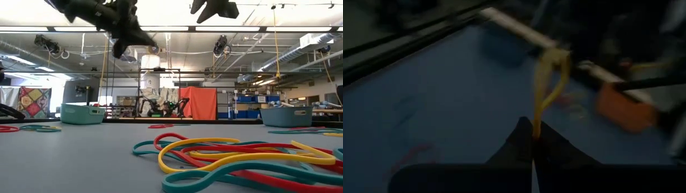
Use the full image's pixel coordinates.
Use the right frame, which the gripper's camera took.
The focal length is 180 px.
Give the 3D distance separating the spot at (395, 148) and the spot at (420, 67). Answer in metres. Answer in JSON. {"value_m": 0.20}
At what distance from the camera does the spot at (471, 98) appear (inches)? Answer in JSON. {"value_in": 16}
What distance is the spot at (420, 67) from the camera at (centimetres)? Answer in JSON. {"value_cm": 41}
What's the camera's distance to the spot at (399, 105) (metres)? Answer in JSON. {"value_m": 0.33}
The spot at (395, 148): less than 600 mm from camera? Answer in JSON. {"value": true}
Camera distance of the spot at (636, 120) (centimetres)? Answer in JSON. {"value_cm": 47}
